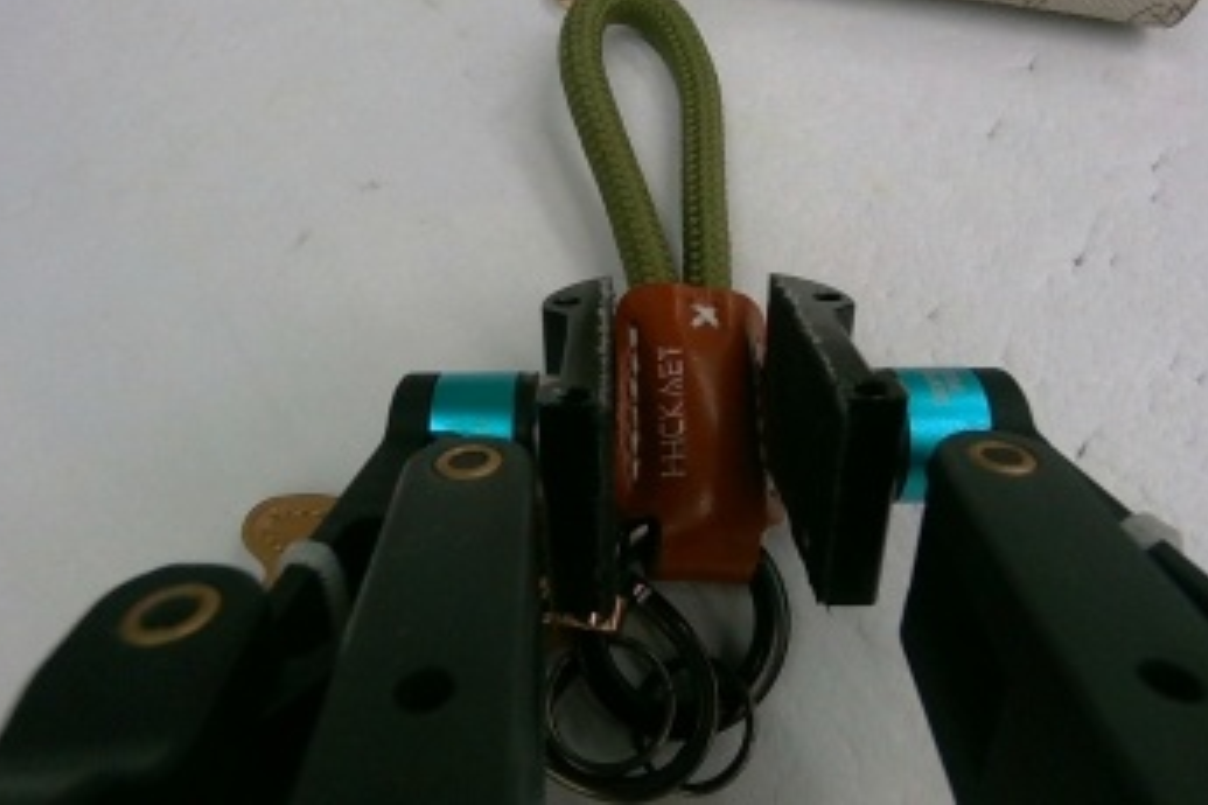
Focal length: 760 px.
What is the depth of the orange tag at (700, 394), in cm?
9.4
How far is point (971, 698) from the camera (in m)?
0.063
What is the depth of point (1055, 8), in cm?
13.7
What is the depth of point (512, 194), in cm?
12.6
